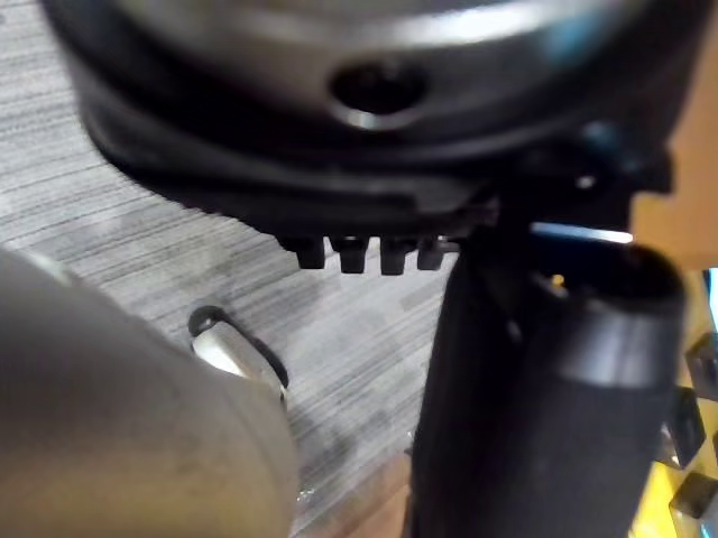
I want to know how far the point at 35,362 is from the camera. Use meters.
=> approximately 0.074 meters
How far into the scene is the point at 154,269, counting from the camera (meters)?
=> approximately 0.531 meters
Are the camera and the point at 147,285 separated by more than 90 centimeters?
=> no
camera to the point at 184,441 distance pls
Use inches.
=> approximately 3.8 inches
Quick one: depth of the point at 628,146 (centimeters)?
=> approximately 4.2 centimeters
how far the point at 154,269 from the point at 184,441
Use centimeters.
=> approximately 52.8 centimeters
